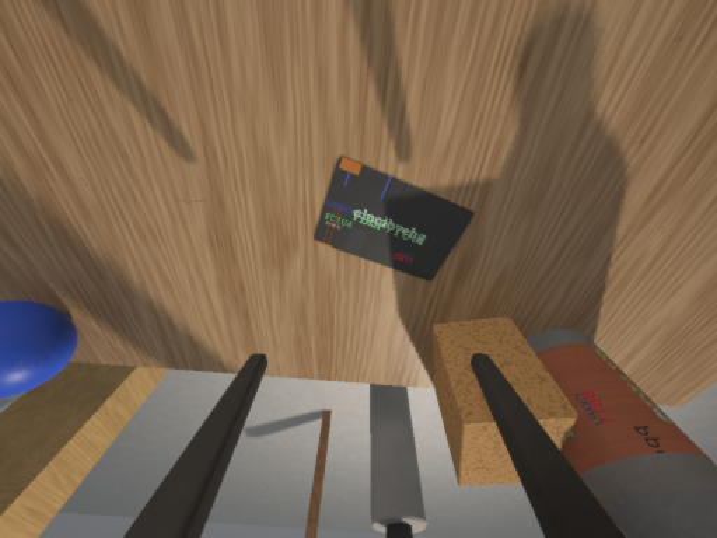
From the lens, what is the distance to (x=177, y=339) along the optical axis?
21.4 cm

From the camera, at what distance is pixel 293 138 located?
13.0 centimetres

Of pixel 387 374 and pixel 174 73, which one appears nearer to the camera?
pixel 174 73

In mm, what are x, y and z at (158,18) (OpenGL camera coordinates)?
(-87, 108, -108)

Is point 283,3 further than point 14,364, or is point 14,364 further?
point 14,364

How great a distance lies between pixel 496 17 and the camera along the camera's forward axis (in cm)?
10.5

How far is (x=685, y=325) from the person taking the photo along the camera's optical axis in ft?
0.620

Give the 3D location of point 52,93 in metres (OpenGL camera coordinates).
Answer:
(-0.152, 0.087, -0.123)

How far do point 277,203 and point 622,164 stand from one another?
0.190 meters

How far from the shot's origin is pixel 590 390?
155 mm

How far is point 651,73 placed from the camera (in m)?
0.112

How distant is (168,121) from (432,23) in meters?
0.134

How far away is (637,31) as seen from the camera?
4.15 inches

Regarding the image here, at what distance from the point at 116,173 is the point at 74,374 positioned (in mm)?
1296

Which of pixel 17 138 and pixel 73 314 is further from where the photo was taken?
pixel 73 314

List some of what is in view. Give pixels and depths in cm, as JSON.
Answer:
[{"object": "ball", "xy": [32, 345], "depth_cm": 16.5}, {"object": "bottle", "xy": [629, 446], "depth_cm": 13.0}, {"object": "box", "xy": [471, 405], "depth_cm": 13.9}, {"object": "card", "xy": [390, 220], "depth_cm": 15.2}]

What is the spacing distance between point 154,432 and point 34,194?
268.1cm

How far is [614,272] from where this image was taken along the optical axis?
0.547 feet
